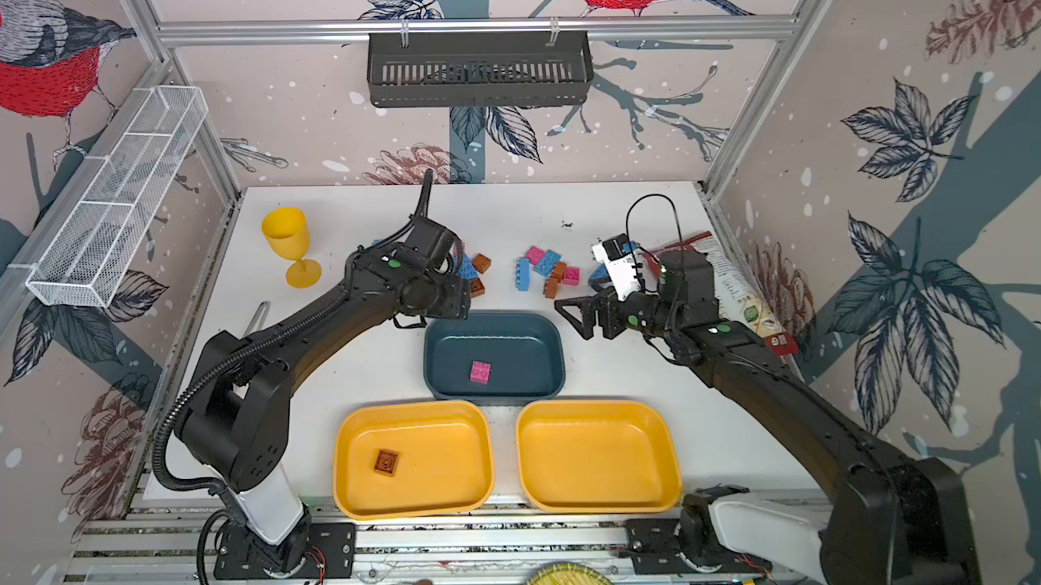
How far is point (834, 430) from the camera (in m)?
0.469
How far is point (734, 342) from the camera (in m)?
0.599
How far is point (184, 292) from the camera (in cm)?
110.8
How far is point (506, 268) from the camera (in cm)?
108.9
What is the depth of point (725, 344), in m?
0.597
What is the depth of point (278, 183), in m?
1.287
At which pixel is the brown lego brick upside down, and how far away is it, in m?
(385, 462), 0.812 m
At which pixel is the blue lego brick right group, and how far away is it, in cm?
(549, 258), 110.6 cm
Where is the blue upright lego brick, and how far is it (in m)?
(523, 273), 1.062 m
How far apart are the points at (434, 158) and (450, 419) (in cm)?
63.1
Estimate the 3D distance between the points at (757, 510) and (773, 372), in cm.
17.4
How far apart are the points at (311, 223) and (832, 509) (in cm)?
99.6
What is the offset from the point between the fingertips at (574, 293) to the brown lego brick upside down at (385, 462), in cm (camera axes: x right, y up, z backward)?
-31.1, -26.8, 2.8
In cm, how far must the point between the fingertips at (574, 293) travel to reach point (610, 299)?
10.8
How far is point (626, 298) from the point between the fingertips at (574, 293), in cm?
10.9
